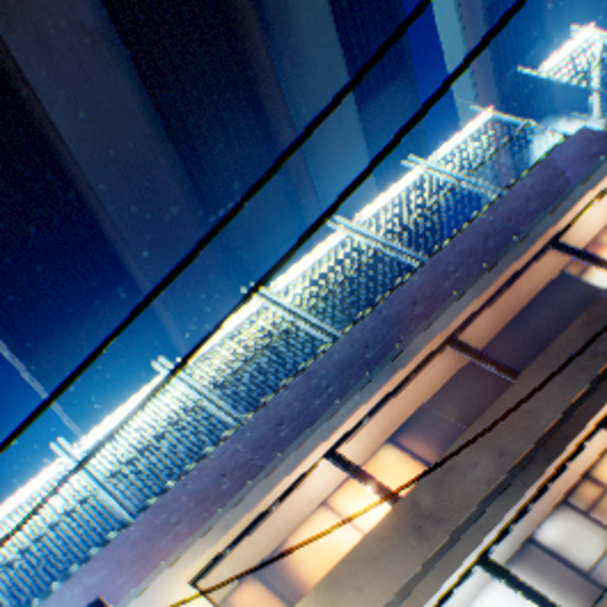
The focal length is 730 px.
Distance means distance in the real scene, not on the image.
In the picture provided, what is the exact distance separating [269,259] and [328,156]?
14.6ft

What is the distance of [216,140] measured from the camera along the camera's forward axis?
25.7 m

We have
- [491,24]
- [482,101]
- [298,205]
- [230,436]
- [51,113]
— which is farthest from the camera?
[482,101]

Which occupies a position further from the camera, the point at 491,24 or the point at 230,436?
the point at 491,24

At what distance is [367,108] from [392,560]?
22.4 meters

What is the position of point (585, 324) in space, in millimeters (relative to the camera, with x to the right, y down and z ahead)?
(4418, 316, 11190)

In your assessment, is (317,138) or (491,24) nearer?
(317,138)

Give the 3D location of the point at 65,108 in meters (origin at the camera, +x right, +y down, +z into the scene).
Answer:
(-5.75, -4.56, 20.69)

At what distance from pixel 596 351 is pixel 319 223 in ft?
26.4

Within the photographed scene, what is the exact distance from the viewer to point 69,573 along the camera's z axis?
422 inches

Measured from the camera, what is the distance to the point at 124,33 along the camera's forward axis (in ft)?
74.8

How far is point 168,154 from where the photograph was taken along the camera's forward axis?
901 inches

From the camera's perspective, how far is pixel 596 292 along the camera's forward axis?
13.1 meters

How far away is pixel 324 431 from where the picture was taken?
36.5ft

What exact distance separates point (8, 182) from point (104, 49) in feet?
14.6

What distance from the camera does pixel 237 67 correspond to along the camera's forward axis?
2536 cm

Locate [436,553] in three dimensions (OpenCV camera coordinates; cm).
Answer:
(172, 324, 903)

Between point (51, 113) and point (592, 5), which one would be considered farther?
point (592, 5)

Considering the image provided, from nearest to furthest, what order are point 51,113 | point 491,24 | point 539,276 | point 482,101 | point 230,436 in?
point 230,436
point 539,276
point 51,113
point 491,24
point 482,101

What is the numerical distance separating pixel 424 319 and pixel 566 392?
288cm

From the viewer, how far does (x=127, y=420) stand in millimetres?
4286

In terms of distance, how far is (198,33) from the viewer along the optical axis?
2418 centimetres

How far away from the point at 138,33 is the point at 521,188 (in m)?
13.3
